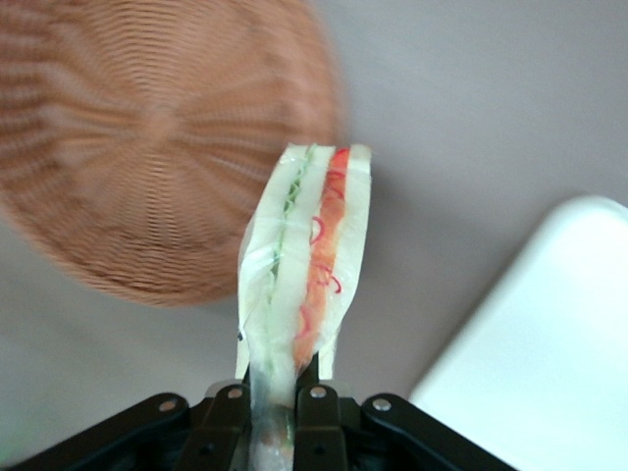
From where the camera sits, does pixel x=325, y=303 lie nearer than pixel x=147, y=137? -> Yes.
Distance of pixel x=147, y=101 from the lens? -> Around 0.314 m.
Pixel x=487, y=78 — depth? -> Around 0.282 m.
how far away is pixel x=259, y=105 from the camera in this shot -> Around 0.300 m.
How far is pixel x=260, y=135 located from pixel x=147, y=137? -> Around 0.100 m.
